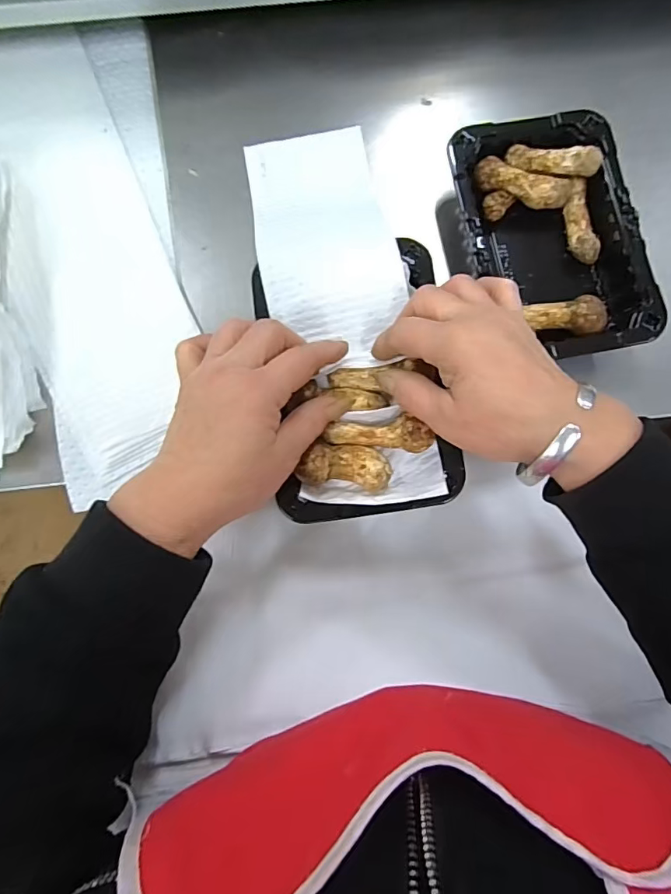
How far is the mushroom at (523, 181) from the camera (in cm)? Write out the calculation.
Opposite edges: (474, 171), (568, 200)
Real size ≈ 7.5 cm
Apparent size = √((568 - 474)² + (200 - 171)²) = 98 px
Focal length ≈ 480 px
Depth = focal length · real size / apparent size = 480 · 7.5 / 98 = 36.7 cm
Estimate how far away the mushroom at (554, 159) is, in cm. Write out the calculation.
Opposite edges: (504, 160), (603, 161)
Real size ≈ 7.5 cm
Apparent size = √((603 - 504)² + (161 - 160)²) = 99 px
Depth = focal length · real size / apparent size = 480 · 7.5 / 99 = 36.4 cm
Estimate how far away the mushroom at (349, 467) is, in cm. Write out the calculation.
Opposite edges: (297, 464), (391, 476)
Real size ≈ 6.1 cm
Apparent size = √((391 - 297)² + (476 - 464)²) = 95 px
Depth = focal length · real size / apparent size = 480 · 6.1 / 95 = 30.8 cm
